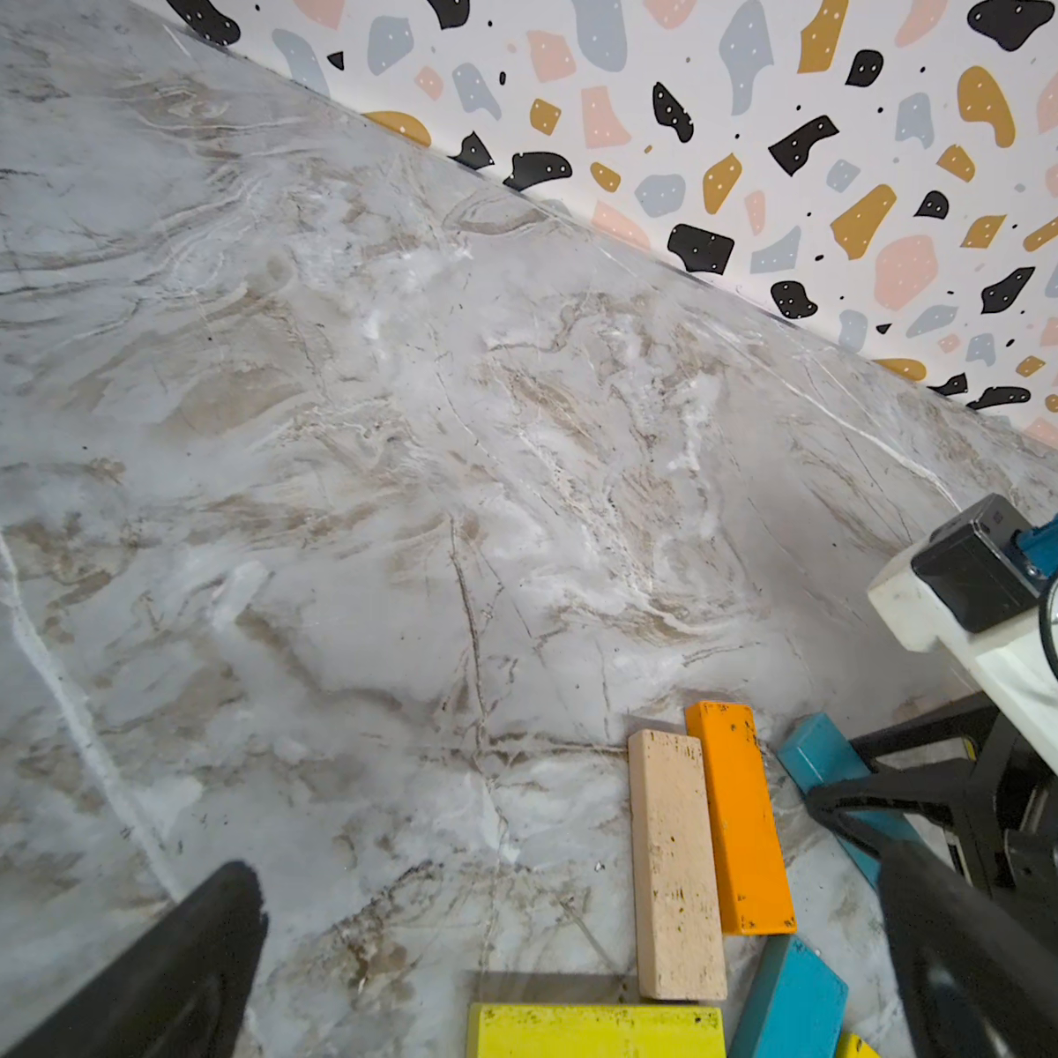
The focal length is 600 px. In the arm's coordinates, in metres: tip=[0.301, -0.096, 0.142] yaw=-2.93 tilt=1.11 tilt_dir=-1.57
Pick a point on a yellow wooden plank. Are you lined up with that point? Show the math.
Yellow wooden plank: at (674, 1026)
Spot straight below the gripper: (396, 937)
Gap right in the picture ≈ 0.095 m
Gap up in the picture ≈ -0.024 m
Picture right, in the arm's axes = (cos(yaw), sin(yaw)) = (cos(-2.93), sin(-2.93)) = (-0.978, -0.210)
Picture up, in the arm's axes = (-sin(yaw), cos(yaw)) = (0.210, -0.978)
Move = gap right * picture right + gap up * picture up = 0.095 * (-0.978, -0.210) + (-0.024) * (0.210, -0.978) = (-0.098, 0.004) m
Goal = tip + move = (0.301, -0.096) + (-0.098, 0.004) = (0.203, -0.092) m
Distance to move = sqrt((-0.098)^2 + 0.004^2) = 0.098 m
Lined up (within 0.02 m)? 0.098 >= 0.02, so no
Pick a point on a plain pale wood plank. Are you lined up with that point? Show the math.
Plain pale wood plank: at (679, 931)
Spot straight below the gripper: (396, 937)
Gap right in the picture ≈ 0.100 m
Gap up in the picture ≈ 0.002 m
Picture right, in the arm's axes = (cos(yaw), sin(yaw)) = (cos(-2.93), sin(-2.93)) = (-0.978, -0.210)
Picture up, in the arm's axes = (-sin(yaw), cos(yaw)) = (0.210, -0.978)
Move = gap right * picture right + gap up * picture up = 0.100 * (-0.978, -0.210) + 0.002 * (0.210, -0.978) = (-0.097, -0.023) m
Goal = tip + move = (0.301, -0.096) + (-0.097, -0.023) = (0.204, -0.119) m
Distance to move = sqrt((-0.097)^2 + (-0.023)^2) = 0.100 m
Lined up (within 0.02 m)? 0.100 >= 0.02, so no
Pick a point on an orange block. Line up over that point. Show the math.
Orange block: at (756, 901)
Spot straight below the gripper: (396, 937)
Gap right in the picture ≈ 0.137 m
Gap up in the picture ≈ 0.013 m
Picture right, in the arm's axes = (cos(yaw), sin(yaw)) = (cos(-2.93), sin(-2.93)) = (-0.978, -0.210)
Picture up, in the arm's axes = (-sin(yaw), cos(yaw)) = (0.210, -0.978)
Move = gap right * picture right + gap up * picture up = 0.137 * (-0.978, -0.210) + 0.013 * (0.210, -0.978) = (-0.131, -0.041) m
Goal = tip + move = (0.301, -0.096) + (-0.131, -0.041) = (0.170, -0.137) m
Distance to move = sqrt((-0.131)^2 + (-0.041)^2) = 0.137 m
Lined up already (within 0.02 m)? 0.137 >= 0.02, so no
